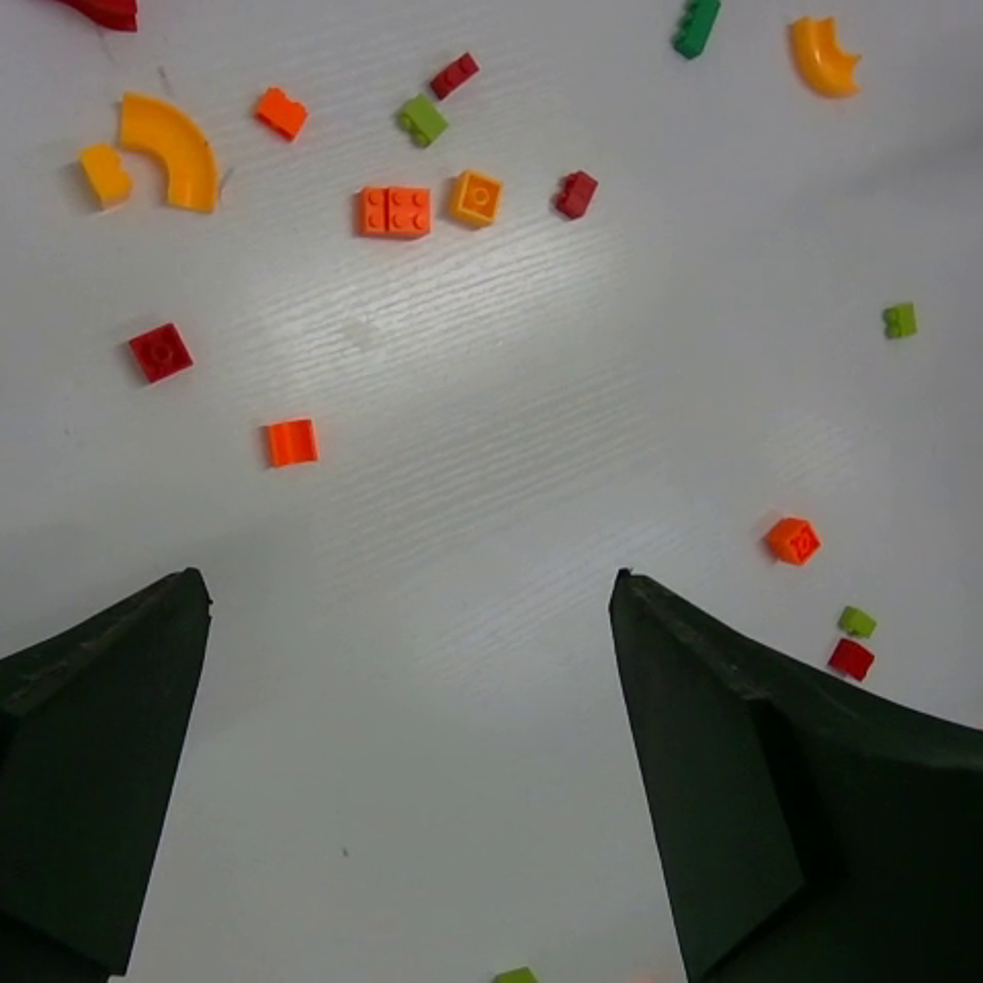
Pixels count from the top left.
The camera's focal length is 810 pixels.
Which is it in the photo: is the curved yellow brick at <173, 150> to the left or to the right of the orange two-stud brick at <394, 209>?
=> left
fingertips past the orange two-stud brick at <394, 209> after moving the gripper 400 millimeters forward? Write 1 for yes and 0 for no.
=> 1
